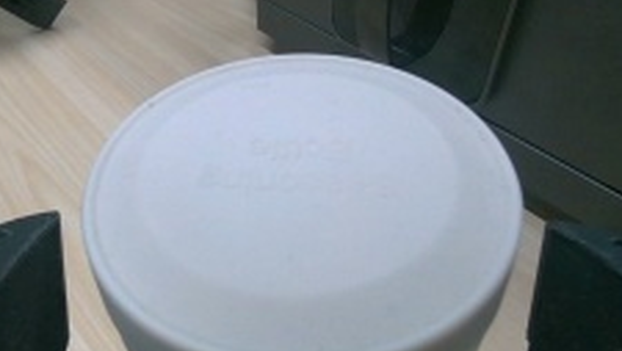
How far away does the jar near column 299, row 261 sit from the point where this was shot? ~9.4 cm.
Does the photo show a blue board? No.
